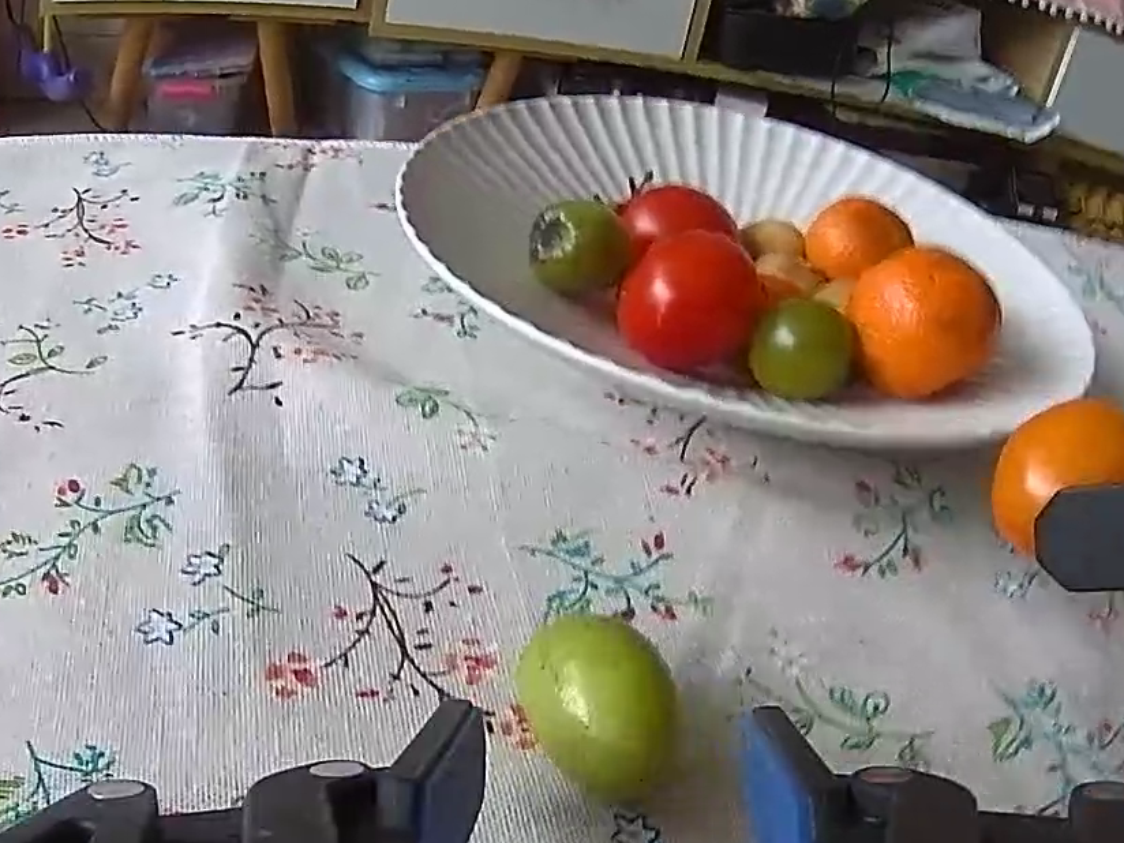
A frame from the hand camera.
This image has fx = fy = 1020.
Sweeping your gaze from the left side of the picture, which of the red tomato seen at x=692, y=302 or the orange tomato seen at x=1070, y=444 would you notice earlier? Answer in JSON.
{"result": "the red tomato"}

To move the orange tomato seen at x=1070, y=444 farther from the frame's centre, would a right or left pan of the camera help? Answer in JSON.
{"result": "left"}

